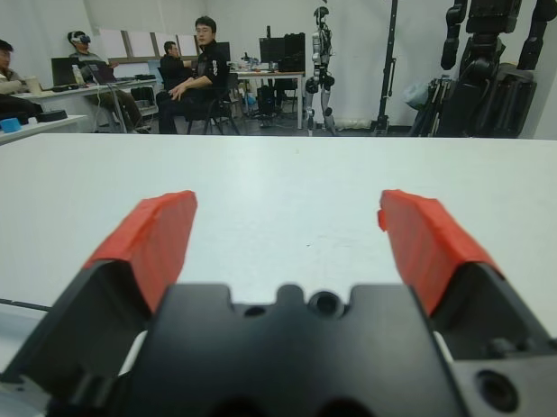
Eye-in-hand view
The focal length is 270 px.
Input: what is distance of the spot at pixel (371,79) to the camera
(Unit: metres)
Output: 2.73
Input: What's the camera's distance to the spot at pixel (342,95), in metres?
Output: 2.87
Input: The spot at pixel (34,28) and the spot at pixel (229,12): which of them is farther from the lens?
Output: spot at pixel (229,12)
